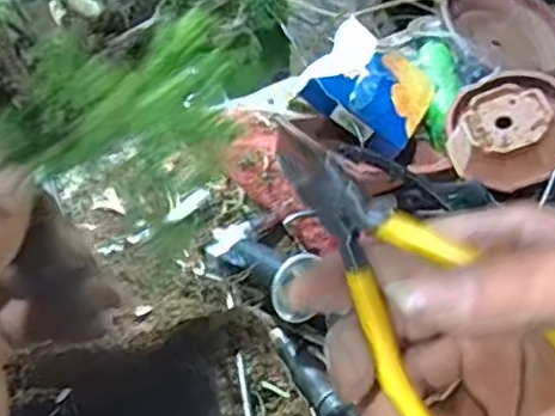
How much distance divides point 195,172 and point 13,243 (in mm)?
515

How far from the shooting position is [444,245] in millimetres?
235

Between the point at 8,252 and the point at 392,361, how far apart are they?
0.13m

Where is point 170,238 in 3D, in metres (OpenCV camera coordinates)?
(-0.092, 0.026, 0.620)

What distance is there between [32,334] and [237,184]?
43.9cm

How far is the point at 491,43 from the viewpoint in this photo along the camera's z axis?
837mm

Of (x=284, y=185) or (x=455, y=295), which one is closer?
(x=455, y=295)

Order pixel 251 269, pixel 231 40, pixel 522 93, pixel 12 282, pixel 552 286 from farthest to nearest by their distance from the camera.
1. pixel 231 40
2. pixel 522 93
3. pixel 251 269
4. pixel 12 282
5. pixel 552 286

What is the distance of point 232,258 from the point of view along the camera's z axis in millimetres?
587

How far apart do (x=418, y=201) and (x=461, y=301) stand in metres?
0.41

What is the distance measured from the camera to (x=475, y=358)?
0.27 meters

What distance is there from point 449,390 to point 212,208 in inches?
16.03

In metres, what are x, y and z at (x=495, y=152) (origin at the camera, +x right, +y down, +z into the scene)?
(0.186, -0.047, 0.615)

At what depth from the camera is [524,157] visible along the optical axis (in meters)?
0.61

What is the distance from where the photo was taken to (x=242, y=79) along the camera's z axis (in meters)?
1.75

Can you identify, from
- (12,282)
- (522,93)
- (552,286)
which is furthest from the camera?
(522,93)

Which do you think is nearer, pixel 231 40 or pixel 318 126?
pixel 318 126

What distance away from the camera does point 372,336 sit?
0.25 meters

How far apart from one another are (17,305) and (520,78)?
572mm

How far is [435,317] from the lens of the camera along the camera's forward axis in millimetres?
206

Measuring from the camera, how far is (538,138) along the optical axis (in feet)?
2.00

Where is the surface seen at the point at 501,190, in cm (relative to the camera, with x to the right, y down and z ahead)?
(19.4, -1.5, 62.3)

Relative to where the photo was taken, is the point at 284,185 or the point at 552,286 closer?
the point at 552,286
